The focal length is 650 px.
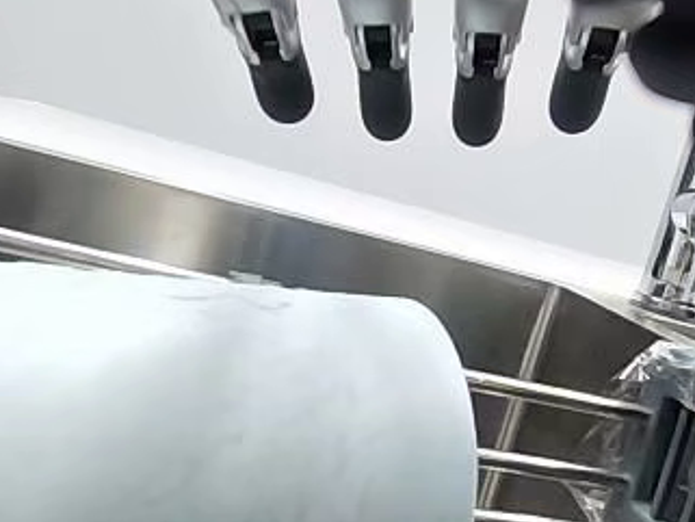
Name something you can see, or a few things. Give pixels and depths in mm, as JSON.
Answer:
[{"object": "pale cup", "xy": [102, 486], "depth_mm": 111}]

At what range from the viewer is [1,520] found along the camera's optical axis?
0.11 meters

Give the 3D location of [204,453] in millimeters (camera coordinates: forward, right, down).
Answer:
(114, -22, 30)

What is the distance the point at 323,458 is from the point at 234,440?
15mm

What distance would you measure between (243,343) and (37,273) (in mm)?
42

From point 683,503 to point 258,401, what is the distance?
0.678ft

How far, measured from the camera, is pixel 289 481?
4.56 inches

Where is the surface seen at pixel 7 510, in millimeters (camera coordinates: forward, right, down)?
(109, -47, 35)

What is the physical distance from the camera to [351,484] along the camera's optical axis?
0.388ft

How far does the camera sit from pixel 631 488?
0.26 meters

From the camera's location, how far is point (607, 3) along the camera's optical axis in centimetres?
6.4

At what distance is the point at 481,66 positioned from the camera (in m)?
0.18

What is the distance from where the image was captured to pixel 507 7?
0.513ft

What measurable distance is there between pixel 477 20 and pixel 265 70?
0.06 meters

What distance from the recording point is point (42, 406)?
0.11 meters
